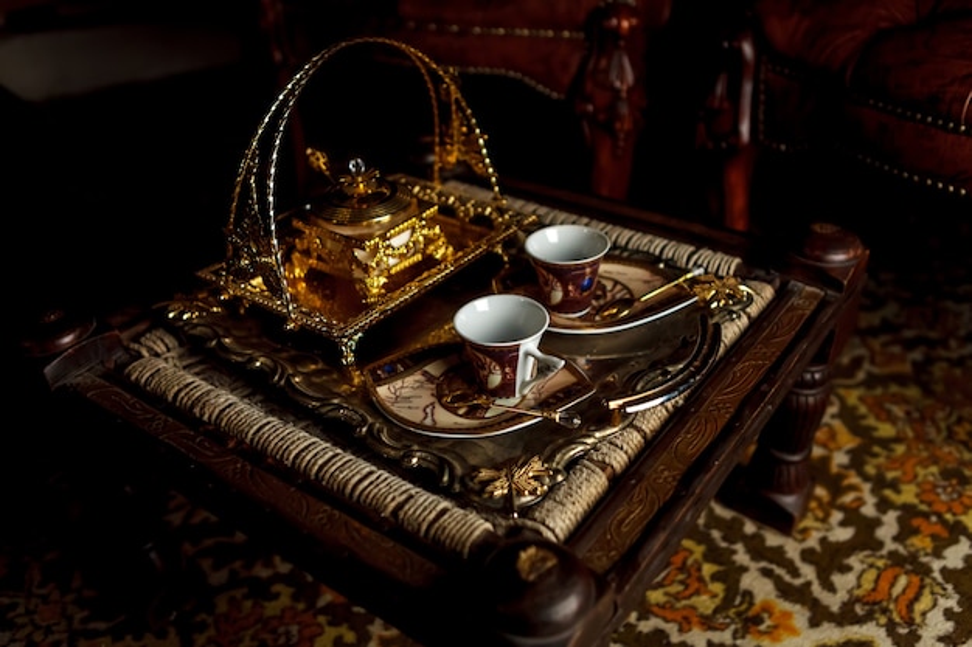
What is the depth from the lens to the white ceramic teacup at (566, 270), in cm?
74.0
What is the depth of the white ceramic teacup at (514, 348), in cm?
64.8
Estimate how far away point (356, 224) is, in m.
0.750
